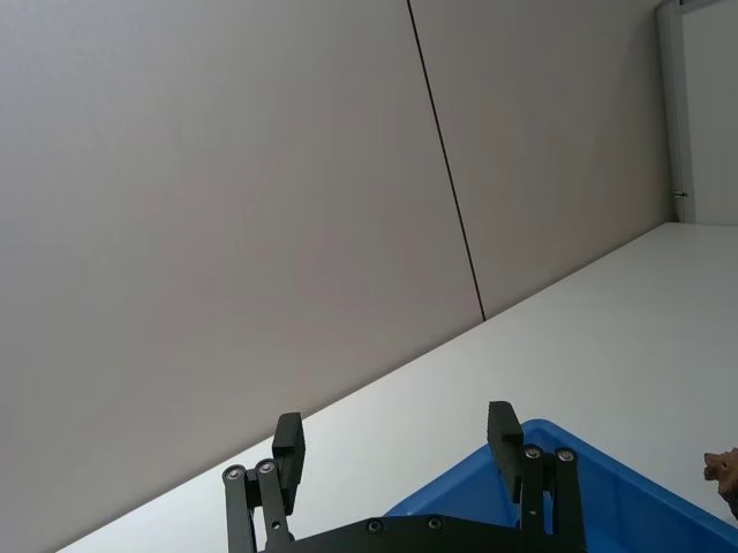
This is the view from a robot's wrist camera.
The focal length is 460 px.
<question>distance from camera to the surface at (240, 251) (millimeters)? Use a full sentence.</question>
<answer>From the viewpoint of this photo, the surface at (240, 251) is 482 mm away.</answer>
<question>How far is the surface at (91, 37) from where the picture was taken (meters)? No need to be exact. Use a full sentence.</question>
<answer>In this image, the depth of the surface at (91, 37) is roughly 0.40 m.</answer>
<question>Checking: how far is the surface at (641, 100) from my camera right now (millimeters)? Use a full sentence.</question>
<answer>The estimated depth of the surface at (641, 100) from the camera is 709 mm.</answer>
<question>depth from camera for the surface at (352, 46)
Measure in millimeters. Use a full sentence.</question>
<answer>The camera is separated from the surface at (352, 46) by 511 mm.</answer>
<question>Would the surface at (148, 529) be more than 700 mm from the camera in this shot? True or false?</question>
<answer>false</answer>
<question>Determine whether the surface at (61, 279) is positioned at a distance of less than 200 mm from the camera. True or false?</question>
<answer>false</answer>
